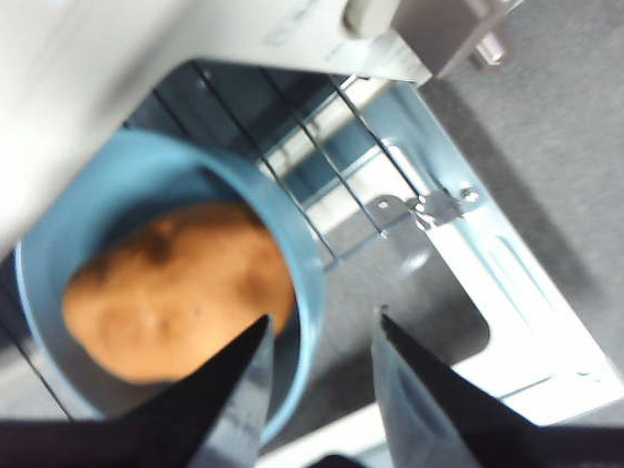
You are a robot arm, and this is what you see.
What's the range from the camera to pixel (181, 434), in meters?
about 0.069 meters
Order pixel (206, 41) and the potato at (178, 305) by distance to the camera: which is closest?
pixel (206, 41)
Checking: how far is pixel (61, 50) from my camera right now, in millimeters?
about 71 millimeters
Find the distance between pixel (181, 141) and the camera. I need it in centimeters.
about 15.2 centimeters
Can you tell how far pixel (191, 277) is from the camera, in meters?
about 0.163 meters
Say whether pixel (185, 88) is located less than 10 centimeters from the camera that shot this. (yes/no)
no
